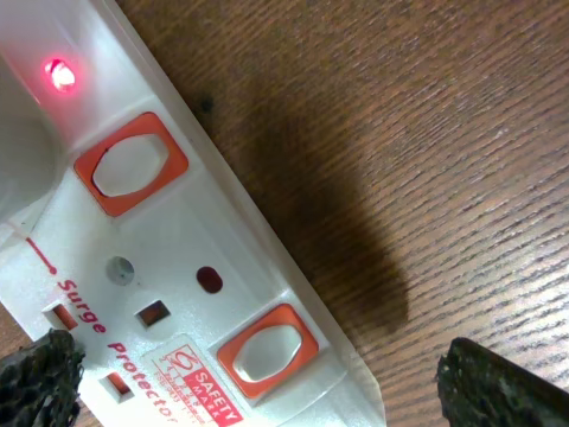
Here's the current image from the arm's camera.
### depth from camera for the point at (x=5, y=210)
The camera is 0.066 m from the point at (x=5, y=210).

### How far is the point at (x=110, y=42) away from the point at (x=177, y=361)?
Somewhere around 0.077 m.

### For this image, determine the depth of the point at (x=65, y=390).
0.087 m.

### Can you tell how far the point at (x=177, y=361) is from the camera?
Roughly 0.096 m.

